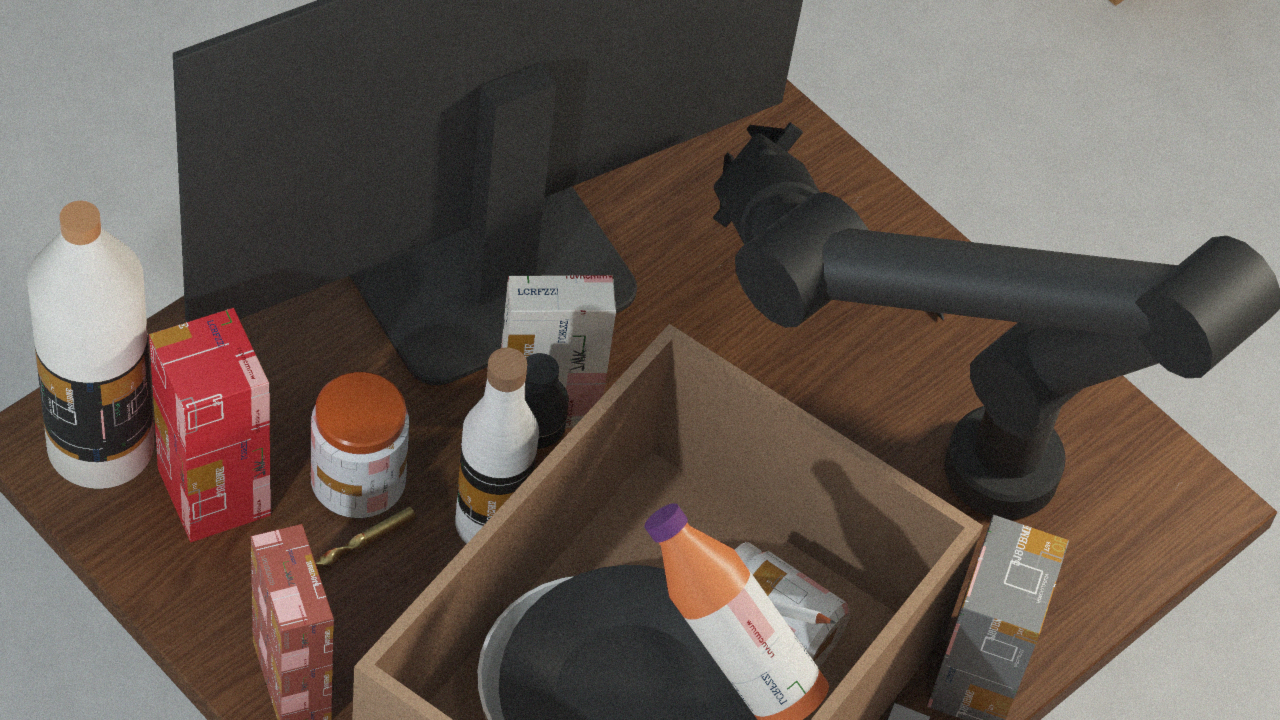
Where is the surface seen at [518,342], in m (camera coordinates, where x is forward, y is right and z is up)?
(2.511, -0.098, 0.014)

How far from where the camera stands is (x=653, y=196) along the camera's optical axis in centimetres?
277.0

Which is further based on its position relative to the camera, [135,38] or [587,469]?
[135,38]

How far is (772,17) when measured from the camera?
2.61m

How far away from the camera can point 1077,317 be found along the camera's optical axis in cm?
231.5

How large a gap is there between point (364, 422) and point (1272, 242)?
1798 millimetres

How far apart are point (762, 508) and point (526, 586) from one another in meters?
0.21

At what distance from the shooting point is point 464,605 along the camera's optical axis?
239.5cm

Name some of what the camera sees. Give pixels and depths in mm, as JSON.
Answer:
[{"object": "box", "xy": [565, 330], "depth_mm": 2502}]

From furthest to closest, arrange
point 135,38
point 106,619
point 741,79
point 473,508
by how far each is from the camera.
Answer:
point 135,38, point 106,619, point 741,79, point 473,508

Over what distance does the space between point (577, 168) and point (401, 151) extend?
0.685 ft

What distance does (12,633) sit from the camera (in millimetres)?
3457

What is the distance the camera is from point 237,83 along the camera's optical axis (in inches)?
90.48

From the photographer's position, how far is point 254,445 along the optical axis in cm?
244.8

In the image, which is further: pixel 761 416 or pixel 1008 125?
pixel 1008 125

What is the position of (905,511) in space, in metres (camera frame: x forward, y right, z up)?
(2.436, 0.208, -0.119)

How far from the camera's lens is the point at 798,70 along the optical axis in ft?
13.22

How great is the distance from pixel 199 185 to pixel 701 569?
1.590 feet
